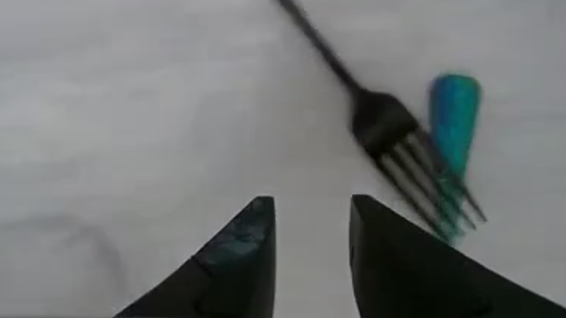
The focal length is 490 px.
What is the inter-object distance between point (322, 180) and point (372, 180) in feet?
0.070

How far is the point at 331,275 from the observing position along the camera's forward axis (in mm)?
223

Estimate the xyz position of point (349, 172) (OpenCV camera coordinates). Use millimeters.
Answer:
(29, 6, 213)

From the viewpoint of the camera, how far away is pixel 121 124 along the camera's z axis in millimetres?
212

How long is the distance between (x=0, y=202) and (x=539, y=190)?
0.241 m

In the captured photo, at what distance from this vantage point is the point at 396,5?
20.0cm

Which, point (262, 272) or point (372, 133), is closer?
point (262, 272)

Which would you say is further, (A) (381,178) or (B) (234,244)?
(A) (381,178)

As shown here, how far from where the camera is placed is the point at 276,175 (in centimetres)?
21.5

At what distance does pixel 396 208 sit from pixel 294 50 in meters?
0.081

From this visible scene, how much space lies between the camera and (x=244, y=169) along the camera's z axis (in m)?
0.215

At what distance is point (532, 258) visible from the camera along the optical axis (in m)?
0.220

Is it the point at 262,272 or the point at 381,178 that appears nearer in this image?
the point at 262,272

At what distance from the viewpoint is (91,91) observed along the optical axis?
21.0 centimetres

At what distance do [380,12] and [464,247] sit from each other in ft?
0.356

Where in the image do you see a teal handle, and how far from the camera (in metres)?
[452, 116], 0.204 metres

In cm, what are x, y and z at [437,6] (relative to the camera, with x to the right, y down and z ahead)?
(6.3, -6.2, 19.9)

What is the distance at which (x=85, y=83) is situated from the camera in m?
0.209
